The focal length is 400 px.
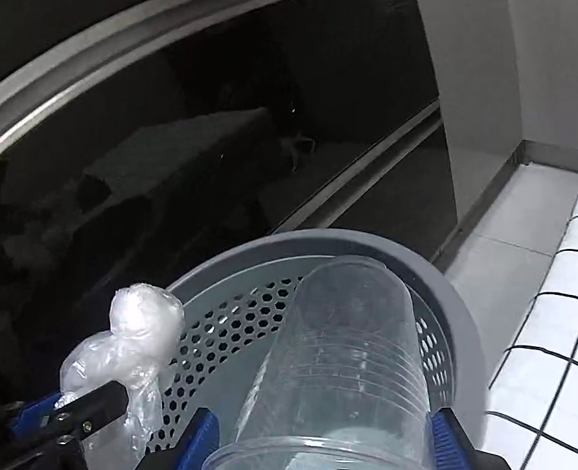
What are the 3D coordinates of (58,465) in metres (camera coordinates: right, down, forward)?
(-0.077, 0.068, 0.096)

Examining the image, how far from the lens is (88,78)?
0.950 ft

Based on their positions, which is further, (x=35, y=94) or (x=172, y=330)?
(x=35, y=94)

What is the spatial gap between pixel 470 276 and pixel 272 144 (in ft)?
1.87

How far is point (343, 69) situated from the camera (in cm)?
49.0

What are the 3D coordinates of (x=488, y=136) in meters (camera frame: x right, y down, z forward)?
(0.465, -0.259, 0.855)

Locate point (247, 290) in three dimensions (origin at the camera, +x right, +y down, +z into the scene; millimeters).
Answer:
(-35, 46, 332)

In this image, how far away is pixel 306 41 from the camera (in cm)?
43.9

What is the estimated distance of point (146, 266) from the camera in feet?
1.21

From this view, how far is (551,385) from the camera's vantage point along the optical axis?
0.16 m

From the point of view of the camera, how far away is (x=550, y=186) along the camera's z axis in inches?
37.55

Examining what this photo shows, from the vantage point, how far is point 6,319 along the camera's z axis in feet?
0.91

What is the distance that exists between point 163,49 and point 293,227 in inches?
10.15

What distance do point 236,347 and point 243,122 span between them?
22.9 centimetres

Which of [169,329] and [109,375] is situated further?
[169,329]

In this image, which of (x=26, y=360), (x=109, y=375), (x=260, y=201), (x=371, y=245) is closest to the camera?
(x=109, y=375)

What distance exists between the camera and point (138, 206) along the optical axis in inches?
13.87

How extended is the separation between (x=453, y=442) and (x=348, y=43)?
50.7 centimetres

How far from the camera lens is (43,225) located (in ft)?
0.96

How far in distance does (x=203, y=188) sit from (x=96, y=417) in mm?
278

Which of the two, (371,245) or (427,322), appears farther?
(371,245)

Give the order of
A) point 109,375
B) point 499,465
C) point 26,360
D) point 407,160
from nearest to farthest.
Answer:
point 499,465 → point 109,375 → point 26,360 → point 407,160

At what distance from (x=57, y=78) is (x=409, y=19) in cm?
51.7
